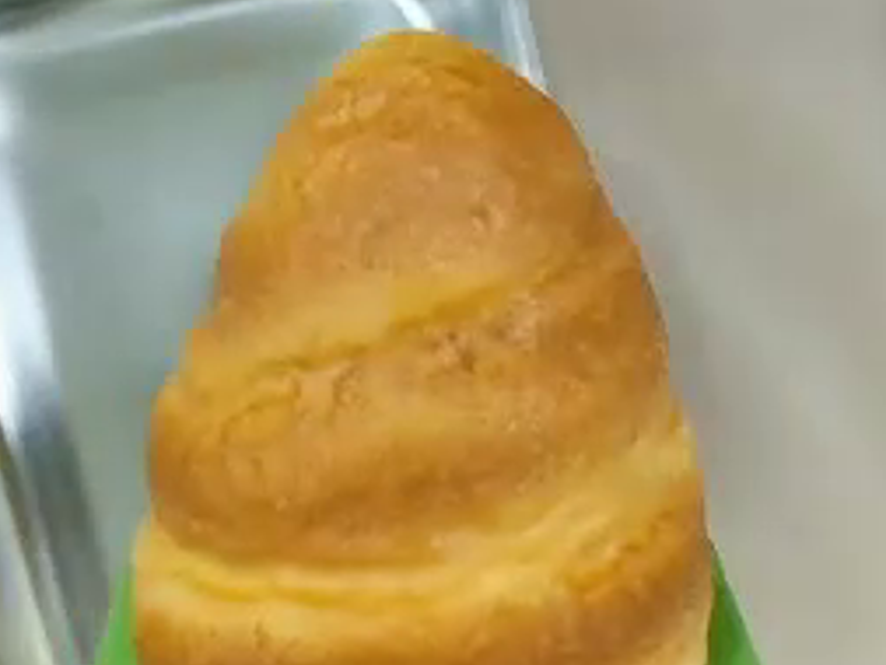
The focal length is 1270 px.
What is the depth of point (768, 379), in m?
0.25
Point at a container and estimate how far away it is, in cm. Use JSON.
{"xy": [1, 236], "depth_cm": 24.9}
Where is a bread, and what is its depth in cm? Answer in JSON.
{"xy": [421, 558], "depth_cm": 9.9}
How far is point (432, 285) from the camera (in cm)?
10.1
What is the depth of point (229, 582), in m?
0.10
